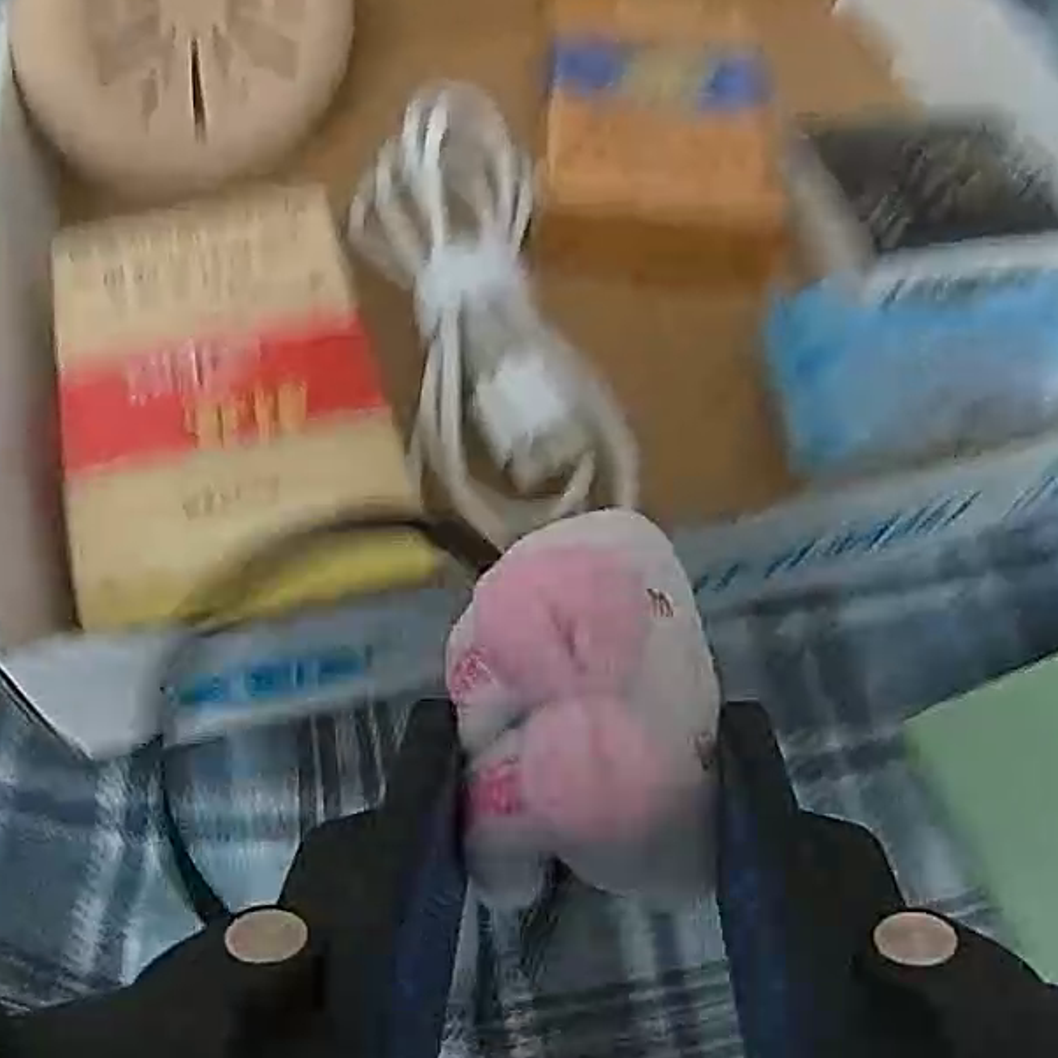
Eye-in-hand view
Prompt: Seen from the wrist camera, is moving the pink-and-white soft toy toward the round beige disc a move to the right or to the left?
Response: Left.

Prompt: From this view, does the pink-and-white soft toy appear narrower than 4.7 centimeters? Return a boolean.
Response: True

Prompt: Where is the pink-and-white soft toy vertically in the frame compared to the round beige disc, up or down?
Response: Down.

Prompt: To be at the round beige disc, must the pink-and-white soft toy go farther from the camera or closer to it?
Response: Farther.

